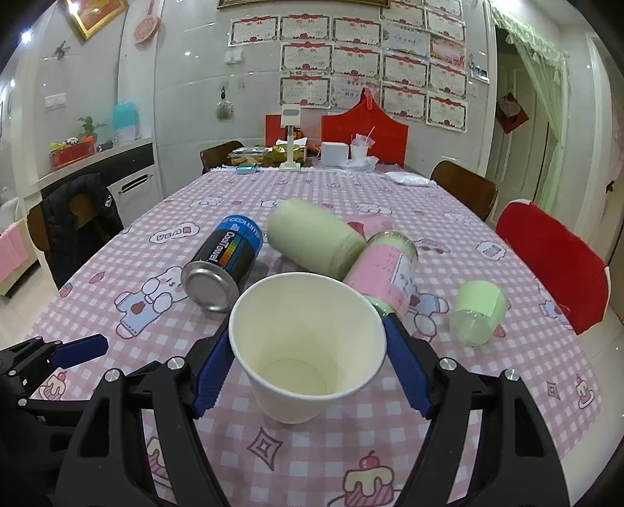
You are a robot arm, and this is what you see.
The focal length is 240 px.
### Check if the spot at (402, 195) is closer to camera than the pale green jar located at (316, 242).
Nope

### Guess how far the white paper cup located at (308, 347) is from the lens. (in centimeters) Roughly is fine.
About 14cm

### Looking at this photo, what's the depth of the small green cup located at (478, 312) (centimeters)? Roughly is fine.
About 18cm

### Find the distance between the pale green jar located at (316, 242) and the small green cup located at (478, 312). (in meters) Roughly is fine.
About 0.18m

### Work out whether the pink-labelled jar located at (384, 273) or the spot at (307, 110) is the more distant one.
The spot at (307, 110)

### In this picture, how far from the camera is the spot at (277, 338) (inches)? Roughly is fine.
About 6in

